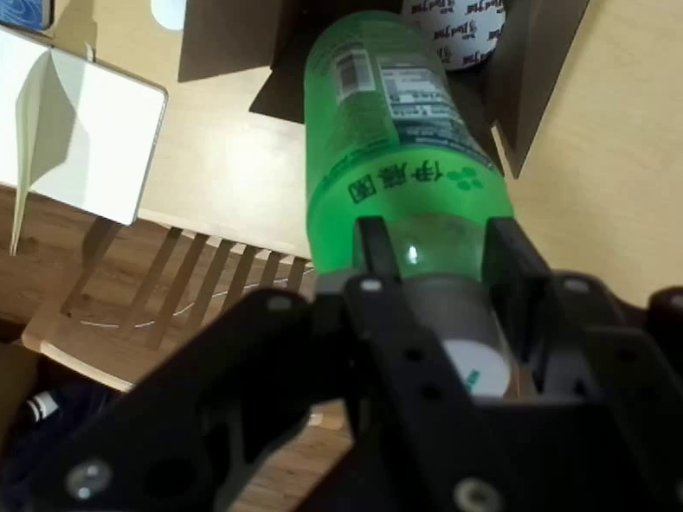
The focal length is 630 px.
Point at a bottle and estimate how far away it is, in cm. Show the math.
Location: (402, 169)
Endpoints: (307, 205), (509, 202)
Apparent size = sqrt((509 - 307)^2 + (205 - 202)^2) = 202 px
True size: about 6.3 cm
Depth = focal length * true size / apparent size = 630 * 6.3 / 202 = 19.6 cm
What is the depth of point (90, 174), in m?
0.828
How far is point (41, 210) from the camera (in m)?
1.867
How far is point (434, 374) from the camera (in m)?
0.095
